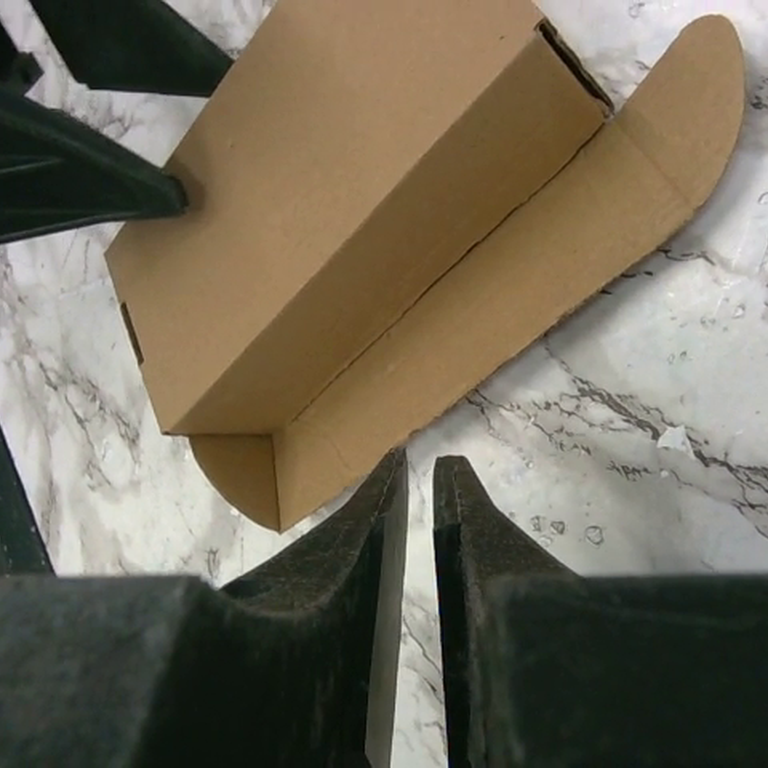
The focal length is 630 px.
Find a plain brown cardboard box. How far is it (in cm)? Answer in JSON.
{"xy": [375, 132], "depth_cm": 17.7}
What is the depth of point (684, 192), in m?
0.176
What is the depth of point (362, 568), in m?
0.081
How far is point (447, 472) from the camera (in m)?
0.128
